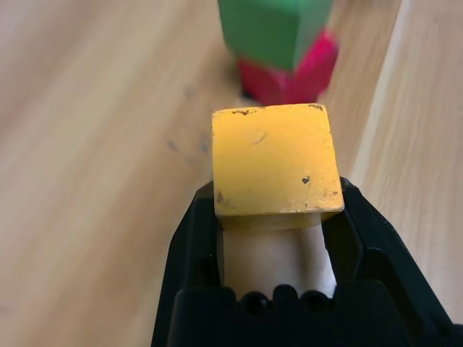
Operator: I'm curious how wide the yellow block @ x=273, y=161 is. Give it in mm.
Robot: approximately 42mm
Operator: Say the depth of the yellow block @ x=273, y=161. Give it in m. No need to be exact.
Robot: approximately 0.10m
